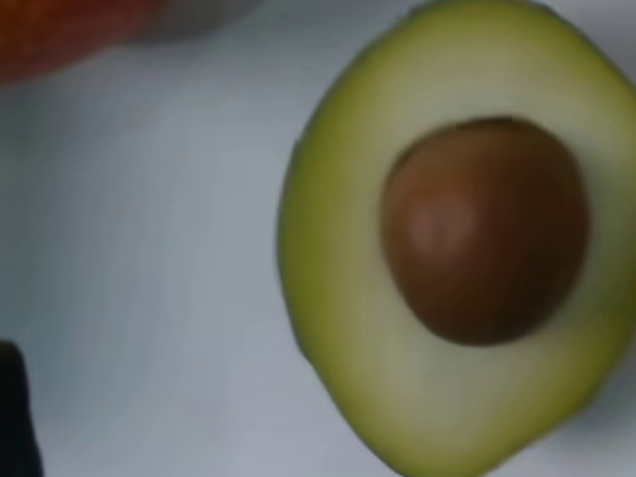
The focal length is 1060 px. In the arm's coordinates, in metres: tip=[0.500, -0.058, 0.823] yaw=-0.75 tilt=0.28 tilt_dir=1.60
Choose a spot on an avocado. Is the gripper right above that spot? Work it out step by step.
Avocado: at (480, 242)
Where the gripper would land: (468, 245)
Offset right in the image ≈ 0.002 m
Offset up in the image ≈ 0.001 m
Image right, in the arm's axes = (cos(yaw), sin(yaw)) = (cos(-0.75), sin(-0.75)) = (0.732, -0.682)
Image up, in the arm's axes = (-sin(yaw), cos(yaw)) = (0.682, 0.732)
Move = offset right * image right + offset up * image up = 0.002 * (0.732, -0.682) + 0.001 * (0.682, 0.732) = (0.002, -0.001) m
Target = tip + move = (0.500, -0.058) + (0.002, -0.001) = (0.502, -0.059) m
Distance to move = sqrt(0.002^2 + (-0.001)^2) = 0.002 m
Lined up (within 0.02 m)? 0.002 < 0.02, so yes
